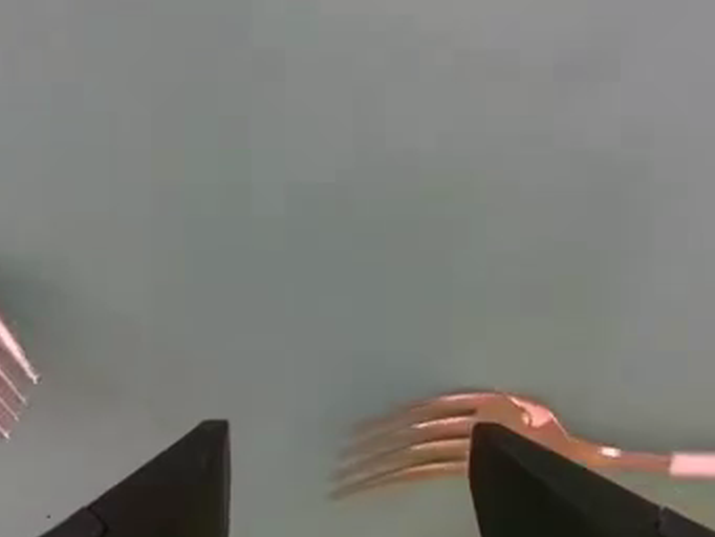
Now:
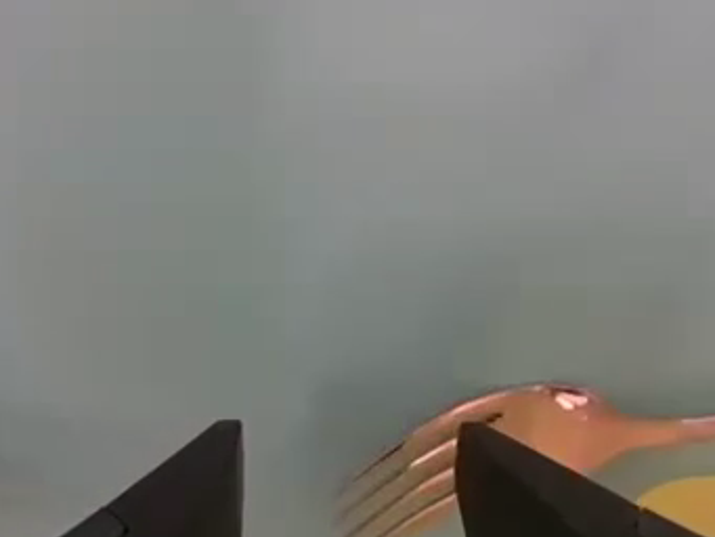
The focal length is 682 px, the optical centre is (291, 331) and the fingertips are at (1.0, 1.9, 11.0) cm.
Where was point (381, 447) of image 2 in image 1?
[374, 414]
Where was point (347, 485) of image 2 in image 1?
[349, 431]
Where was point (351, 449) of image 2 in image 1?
[348, 407]
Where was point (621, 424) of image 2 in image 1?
[563, 439]
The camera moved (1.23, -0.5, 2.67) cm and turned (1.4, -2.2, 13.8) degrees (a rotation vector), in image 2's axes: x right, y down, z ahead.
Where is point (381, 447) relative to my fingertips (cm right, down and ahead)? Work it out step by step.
Same point in image 1: (374, 414)
Lens distortion: small
With the camera's turn undone = (374, 414) rotated by (-1.4, 2.2, -13.8) degrees = (420, 406)
Parallax in y = 406 - 447 = -41 px
Pixels from centre = 406 - 331 = 75 px
Depth = (focal length · move down - pixels from centre · move ahead) / parallax = (682 · (-0.5) - 75 · 2.67) / (-41) = (-341 - 200.25) / (-41) = -541.25 / (-41) = 13.2 cm
Right of the camera = (x - centre x) · depth / focal length = (381 - 291) · 13.2 / 682 = 1.7 cm
Down from the camera = (y - centre y) · depth / focal length = (447 - 331) · 13.2 / 682 = 2.2 cm
From the fingertips = (right, down, depth) - fingertips = (1.7, 2.2, 13.2) - (1.0, 1.9, 11.0) = (0.7, 0.3, 2.2) cm
Between the fingers? no
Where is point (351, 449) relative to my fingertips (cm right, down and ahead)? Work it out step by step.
Same point in image 1: (348, 407)
Lens distortion: small
With the camera's turn undone = (348, 407) rotated by (-1.4, 2.2, -13.8) degrees = (393, 405)
Parallax in y = 405 - 449 = -44 px
Pixels from centre = 405 - 331 = 74 px
Depth = (focal length · move down - pixels from centre · move ahead) / parallax = (682 · (-0.5) - 74 · 2.67) / (-44) = (-341 - 197.58) / (-44) = -538.58 / (-44) = 12.2 cm
Right of the camera = (x - centre x) · depth / focal length = (351 - 291) · 12.2 / 682 = 1.1 cm
Down from the camera = (y - centre y) · depth / focal length = (449 - 331) · 12.2 / 682 = 2.1 cm
From the fingertips = (right, down, depth) - fingertips = (1.1, 2.1, 12.2) - (1.0, 1.9, 11.0) = (0.1, 0.2, 1.2) cm
Between the fingers? maybe
